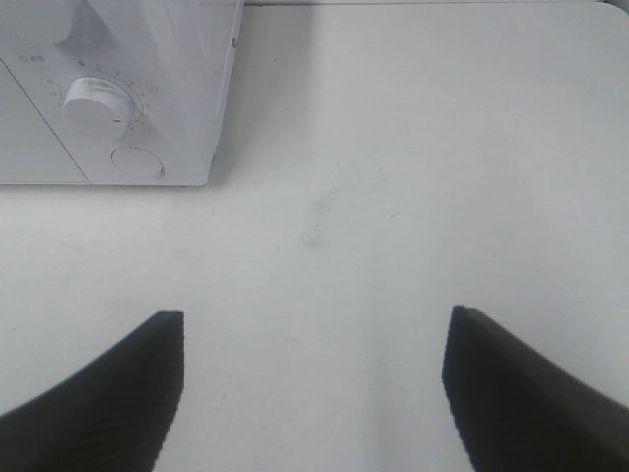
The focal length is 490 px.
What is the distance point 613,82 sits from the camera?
0.45m

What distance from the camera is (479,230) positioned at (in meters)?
0.37

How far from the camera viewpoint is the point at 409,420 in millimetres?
301

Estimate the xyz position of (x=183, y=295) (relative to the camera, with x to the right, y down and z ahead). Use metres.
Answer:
(-0.094, 0.056, 0.352)

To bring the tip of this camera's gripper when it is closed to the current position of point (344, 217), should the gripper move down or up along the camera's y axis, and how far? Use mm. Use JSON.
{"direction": "up", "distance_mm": 31}

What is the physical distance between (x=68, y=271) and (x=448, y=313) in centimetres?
27.7

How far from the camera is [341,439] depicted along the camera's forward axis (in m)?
0.30

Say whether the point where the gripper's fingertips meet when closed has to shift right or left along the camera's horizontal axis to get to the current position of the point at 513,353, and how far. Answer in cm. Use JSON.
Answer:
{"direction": "right", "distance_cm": 3.7}

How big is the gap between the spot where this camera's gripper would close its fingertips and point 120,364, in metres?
0.05

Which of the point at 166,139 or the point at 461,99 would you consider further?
the point at 461,99

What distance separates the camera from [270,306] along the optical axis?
34.5 cm

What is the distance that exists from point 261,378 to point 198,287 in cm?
8.2

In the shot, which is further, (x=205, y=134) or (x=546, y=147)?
(x=546, y=147)

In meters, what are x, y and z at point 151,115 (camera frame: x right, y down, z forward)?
(-0.105, -0.065, 0.318)

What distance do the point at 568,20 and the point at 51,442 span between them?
0.57m

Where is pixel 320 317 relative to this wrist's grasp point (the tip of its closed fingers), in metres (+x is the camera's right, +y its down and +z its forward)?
(0.004, 0.038, 0.219)

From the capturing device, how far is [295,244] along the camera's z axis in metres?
0.37

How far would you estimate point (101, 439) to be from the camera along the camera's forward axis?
76 millimetres

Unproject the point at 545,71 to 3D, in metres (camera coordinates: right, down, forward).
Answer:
(0.216, -0.136, 0.464)

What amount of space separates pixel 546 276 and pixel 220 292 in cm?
23.2

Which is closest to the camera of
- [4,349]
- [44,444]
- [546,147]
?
[44,444]

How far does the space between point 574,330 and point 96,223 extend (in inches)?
13.99

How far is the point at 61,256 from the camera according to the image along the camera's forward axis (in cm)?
37.3

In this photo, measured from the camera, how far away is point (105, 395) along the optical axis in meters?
0.08

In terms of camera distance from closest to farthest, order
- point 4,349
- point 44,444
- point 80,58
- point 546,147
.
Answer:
1. point 44,444
2. point 80,58
3. point 4,349
4. point 546,147

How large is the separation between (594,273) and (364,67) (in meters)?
0.27
